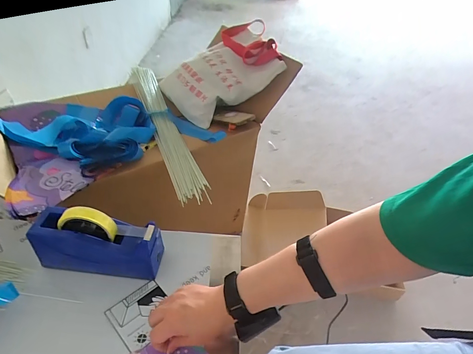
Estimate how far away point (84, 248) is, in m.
0.47
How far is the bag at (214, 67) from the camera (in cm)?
88.2
